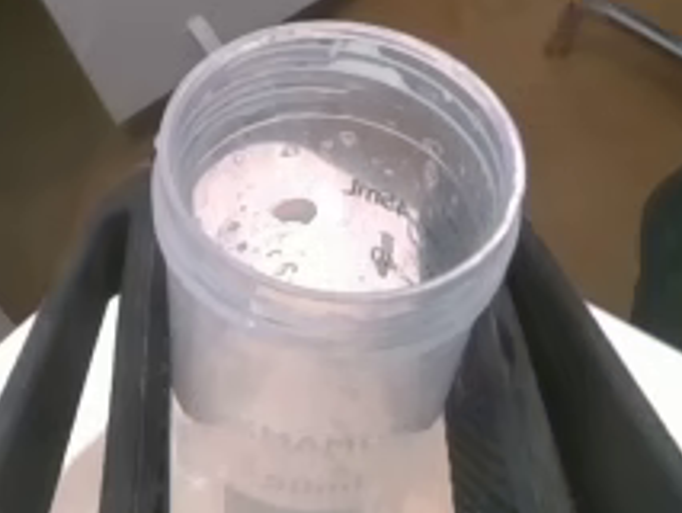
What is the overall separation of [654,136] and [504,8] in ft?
1.009

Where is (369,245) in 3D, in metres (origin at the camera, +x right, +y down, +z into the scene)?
(0.003, -0.001, 0.120)

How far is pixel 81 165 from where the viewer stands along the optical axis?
4.880 ft

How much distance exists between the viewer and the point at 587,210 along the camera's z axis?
116.2 centimetres

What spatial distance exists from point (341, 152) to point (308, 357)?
0.092 feet

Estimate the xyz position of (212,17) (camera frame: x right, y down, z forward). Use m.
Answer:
(-0.174, -0.321, 1.389)

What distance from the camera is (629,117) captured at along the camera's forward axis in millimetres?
1227

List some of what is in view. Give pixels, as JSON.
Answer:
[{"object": "clear test tube", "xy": [328, 280]}]

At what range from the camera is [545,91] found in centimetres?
128.8

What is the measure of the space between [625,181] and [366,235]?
1.099 m

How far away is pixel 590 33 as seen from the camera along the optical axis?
52.19 inches

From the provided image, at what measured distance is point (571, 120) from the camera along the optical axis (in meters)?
1.251

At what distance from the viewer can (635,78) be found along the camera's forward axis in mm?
1261

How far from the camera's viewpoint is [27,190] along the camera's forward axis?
58.57 inches

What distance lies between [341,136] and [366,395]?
3.0 centimetres
